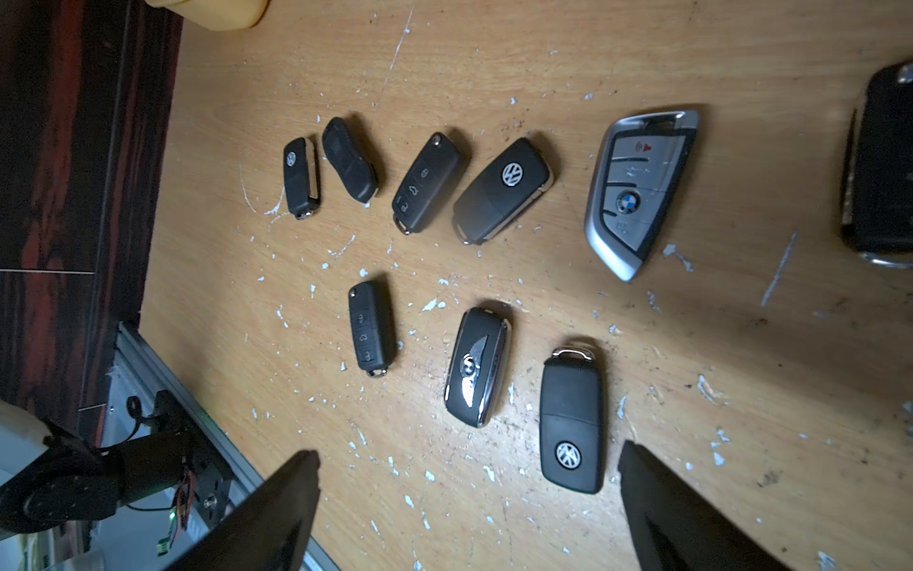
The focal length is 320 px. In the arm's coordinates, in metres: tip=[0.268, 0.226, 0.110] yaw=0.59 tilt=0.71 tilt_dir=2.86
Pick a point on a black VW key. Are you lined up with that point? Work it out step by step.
Black VW key: pixel (574, 425)
Where the gripper would land if it went straight down: (544, 393)
Offset right in the picture: about 0.016 m
Offset up in the picture: about -0.013 m
Picture right, in the arm's axes = (cos(yaw), sin(yaw)) = (cos(0.59), sin(0.59)) = (0.831, 0.556)
Picture up, in the arm's axes = (-sin(yaw), cos(yaw)) = (-0.556, 0.831)
Move = offset right * picture right + offset up * picture up = 0.016 * (0.831, 0.556) + (-0.013) * (-0.556, 0.831) = (0.021, -0.002) m
New position = tip + move = (0.268, 0.226) + (0.021, -0.002) = (0.289, 0.224) m
Distance to move = sqrt(0.021^2 + (-0.002)^2) = 0.021 m
Lined up (within 0.02 m)? 0.021 >= 0.02, so no
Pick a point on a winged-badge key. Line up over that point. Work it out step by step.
Winged-badge key: pixel (473, 365)
Where the gripper would land if it went straight down: (544, 393)
Offset right in the picture: about -0.042 m
Offset up in the picture: about 0.010 m
Picture right, in the arm's axes = (cos(yaw), sin(yaw)) = (cos(0.59), sin(0.59)) = (0.831, 0.556)
Picture up, in the arm's axes = (-sin(yaw), cos(yaw)) = (-0.556, 0.831)
Move = offset right * picture right + offset up * picture up = -0.042 * (0.831, 0.556) + 0.010 * (-0.556, 0.831) = (-0.040, -0.015) m
New position = tip + move = (0.268, 0.226) + (-0.040, -0.015) = (0.228, 0.211) m
Distance to move = sqrt((-0.040)^2 + (-0.015)^2) = 0.043 m
Lined up before moving (within 0.02 m)? 0.043 >= 0.02, so no
